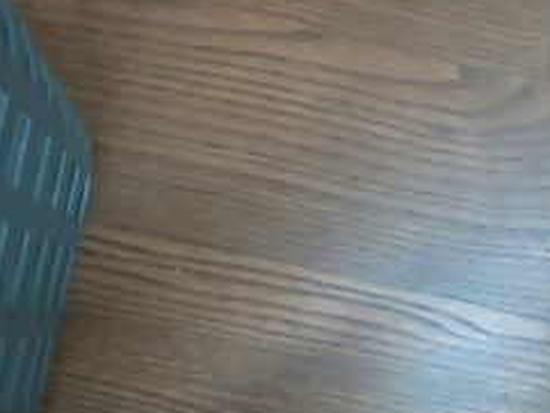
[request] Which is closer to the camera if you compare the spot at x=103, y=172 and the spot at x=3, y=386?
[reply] the spot at x=3, y=386
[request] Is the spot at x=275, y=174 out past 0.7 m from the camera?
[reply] no
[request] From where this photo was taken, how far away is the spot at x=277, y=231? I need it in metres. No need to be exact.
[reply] 0.38 m
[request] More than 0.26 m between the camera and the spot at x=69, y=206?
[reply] yes
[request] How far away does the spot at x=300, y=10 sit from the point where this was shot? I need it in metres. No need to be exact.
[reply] 0.40 m
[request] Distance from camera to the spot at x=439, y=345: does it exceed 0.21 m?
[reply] yes
